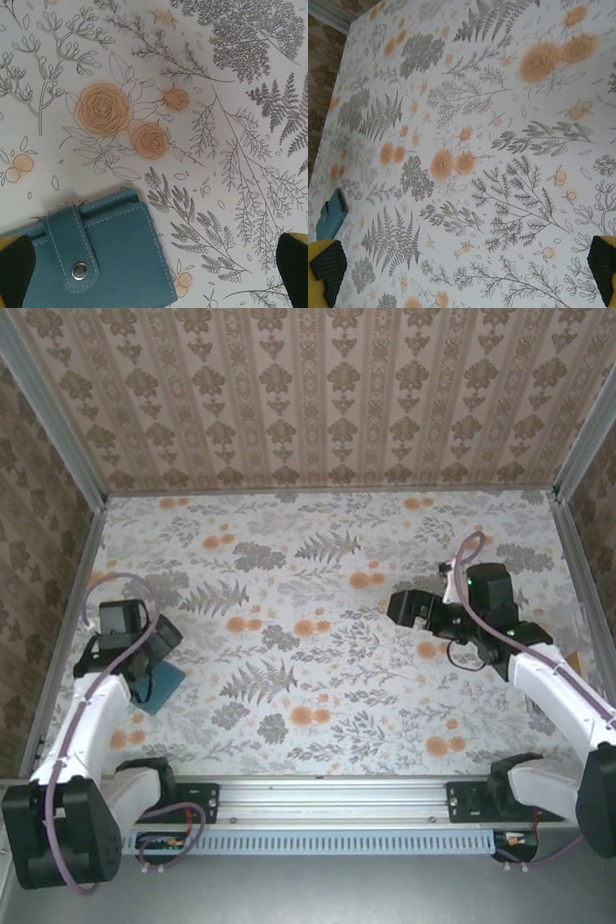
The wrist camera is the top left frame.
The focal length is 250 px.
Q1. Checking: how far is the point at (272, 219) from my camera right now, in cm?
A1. 20.5 cm or so.

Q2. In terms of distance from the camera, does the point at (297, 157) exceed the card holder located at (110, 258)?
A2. Yes.

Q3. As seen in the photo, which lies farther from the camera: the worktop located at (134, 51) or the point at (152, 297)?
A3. The worktop located at (134, 51) is farther.

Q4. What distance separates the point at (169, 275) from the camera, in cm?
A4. The camera is 16.6 cm from the point at (169, 275).

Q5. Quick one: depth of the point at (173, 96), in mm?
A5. It's 196 mm away.

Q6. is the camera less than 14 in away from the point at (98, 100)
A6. Yes.

